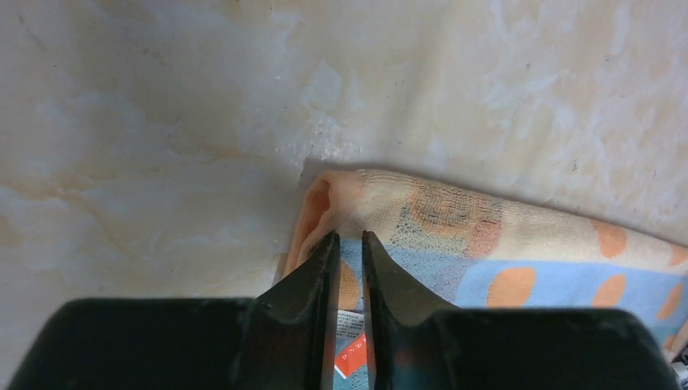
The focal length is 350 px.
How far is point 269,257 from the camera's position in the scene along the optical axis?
0.14 meters

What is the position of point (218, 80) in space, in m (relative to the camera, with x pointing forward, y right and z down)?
(0.114, -0.043, -0.037)

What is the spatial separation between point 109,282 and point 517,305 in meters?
0.23

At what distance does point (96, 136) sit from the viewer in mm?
105

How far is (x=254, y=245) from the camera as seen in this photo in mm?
140

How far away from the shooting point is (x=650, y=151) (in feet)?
0.82

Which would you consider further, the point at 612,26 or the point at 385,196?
the point at 612,26

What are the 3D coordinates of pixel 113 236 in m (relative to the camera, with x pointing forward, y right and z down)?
(0.116, -0.079, 0.014)

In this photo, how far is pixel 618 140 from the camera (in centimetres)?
22.7

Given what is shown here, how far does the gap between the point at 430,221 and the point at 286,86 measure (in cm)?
9.6

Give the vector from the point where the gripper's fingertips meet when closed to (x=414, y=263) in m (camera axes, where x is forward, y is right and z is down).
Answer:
(0.032, 0.033, 0.016)

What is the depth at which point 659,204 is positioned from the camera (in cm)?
28.5

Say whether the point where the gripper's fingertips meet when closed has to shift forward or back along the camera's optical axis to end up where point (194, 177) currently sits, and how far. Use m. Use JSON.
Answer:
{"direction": "back", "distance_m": 0.028}

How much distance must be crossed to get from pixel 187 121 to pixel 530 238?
0.20m

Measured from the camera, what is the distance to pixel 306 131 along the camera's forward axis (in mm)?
133

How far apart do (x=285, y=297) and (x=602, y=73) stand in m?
0.22

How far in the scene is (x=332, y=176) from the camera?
141mm

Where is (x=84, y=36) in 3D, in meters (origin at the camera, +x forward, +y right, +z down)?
(0.096, -0.074, -0.044)

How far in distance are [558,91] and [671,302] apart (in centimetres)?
32.0

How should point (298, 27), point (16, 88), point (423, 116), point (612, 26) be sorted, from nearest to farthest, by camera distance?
1. point (16, 88)
2. point (298, 27)
3. point (423, 116)
4. point (612, 26)

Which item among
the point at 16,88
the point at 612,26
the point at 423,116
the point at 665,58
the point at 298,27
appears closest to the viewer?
the point at 16,88

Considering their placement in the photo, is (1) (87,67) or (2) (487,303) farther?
(2) (487,303)

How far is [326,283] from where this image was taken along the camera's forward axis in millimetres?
94

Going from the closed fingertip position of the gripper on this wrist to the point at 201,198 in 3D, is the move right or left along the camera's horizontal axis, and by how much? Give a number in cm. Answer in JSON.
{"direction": "left", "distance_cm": 5.3}

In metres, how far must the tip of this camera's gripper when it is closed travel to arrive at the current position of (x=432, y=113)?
0.07

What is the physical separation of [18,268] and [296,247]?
0.09 metres

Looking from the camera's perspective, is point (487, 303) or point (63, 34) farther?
point (487, 303)
